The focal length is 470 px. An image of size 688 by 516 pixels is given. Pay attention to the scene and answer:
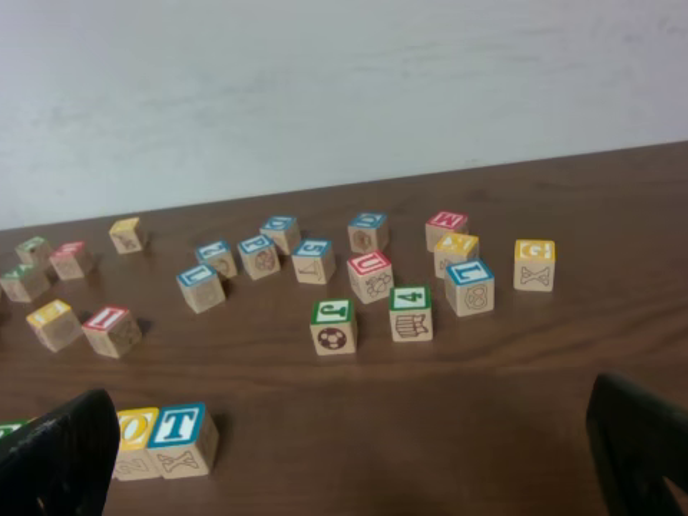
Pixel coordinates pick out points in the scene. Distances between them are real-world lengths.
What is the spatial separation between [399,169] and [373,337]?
0.305 m

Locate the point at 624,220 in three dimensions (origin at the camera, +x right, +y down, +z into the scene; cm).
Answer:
(26.9, -3.7, 44.6)

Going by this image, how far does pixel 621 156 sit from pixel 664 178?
72 millimetres

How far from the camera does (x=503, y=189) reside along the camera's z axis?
0.536 metres

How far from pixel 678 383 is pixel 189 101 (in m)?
0.556

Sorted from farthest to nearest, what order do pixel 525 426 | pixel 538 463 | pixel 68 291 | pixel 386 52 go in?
pixel 386 52, pixel 68 291, pixel 525 426, pixel 538 463

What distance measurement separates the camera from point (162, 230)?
589 mm

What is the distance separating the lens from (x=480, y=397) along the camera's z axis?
29.8 cm

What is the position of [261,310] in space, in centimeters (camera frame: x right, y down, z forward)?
(-7.3, 4.6, 41.4)

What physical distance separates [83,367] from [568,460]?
1.196 ft

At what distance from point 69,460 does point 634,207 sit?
0.519 metres

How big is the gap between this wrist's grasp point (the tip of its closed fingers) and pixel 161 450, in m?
0.214

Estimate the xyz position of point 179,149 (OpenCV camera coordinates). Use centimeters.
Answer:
(-21.3, -14.1, 60.2)

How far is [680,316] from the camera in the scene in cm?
33.0

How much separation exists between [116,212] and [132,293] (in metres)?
0.234

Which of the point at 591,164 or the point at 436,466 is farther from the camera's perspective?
the point at 591,164

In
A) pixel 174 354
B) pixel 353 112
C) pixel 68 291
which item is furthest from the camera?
pixel 353 112

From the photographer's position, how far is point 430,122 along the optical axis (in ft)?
1.876

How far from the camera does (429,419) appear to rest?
29.0 cm

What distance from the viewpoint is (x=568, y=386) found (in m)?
0.295

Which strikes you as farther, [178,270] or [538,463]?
[178,270]

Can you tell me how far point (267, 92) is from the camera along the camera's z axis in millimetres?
559

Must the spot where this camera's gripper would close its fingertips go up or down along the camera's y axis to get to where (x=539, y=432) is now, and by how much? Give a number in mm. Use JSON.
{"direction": "down", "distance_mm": 67}

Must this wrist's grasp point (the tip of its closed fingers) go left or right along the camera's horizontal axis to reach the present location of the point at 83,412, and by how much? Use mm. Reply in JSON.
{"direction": "left", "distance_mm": 46}

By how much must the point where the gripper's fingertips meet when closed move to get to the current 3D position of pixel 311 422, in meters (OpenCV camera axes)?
(-0.020, 0.072, 0.207)

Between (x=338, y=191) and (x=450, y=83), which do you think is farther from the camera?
(x=338, y=191)

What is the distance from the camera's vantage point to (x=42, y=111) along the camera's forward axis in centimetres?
58.2
